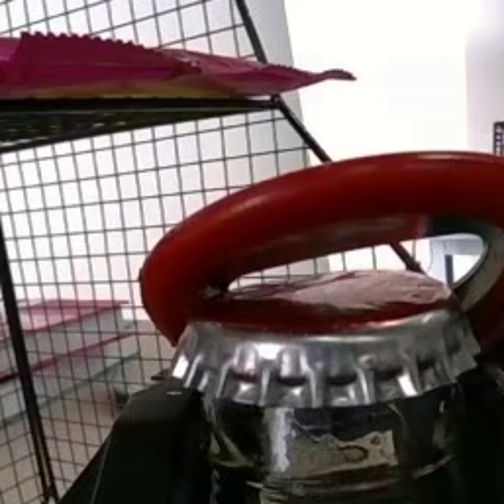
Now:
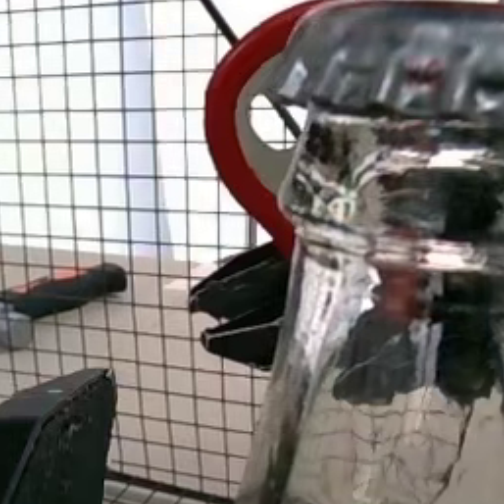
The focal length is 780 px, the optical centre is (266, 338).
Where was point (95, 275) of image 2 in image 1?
hidden
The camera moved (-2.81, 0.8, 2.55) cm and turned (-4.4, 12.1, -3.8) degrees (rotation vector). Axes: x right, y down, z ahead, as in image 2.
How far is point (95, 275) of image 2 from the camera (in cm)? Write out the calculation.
Match in image 1: hidden, so can't triangulate
Depth ≈ 63.4 cm
